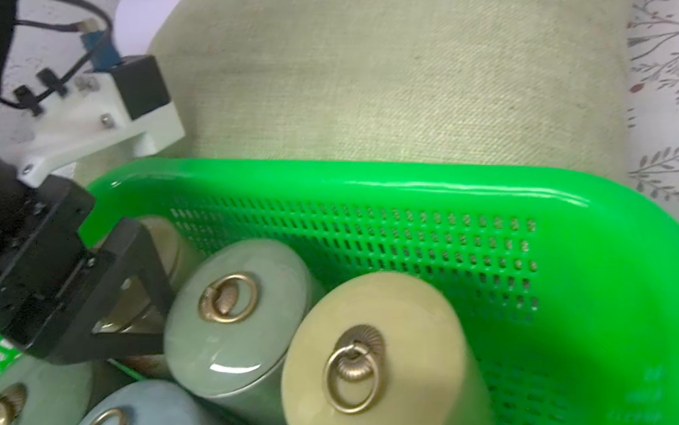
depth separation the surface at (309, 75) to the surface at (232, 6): 58mm
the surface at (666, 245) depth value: 168mm
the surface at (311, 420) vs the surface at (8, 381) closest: the surface at (311, 420)
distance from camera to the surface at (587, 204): 192mm
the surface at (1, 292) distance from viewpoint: 200mm
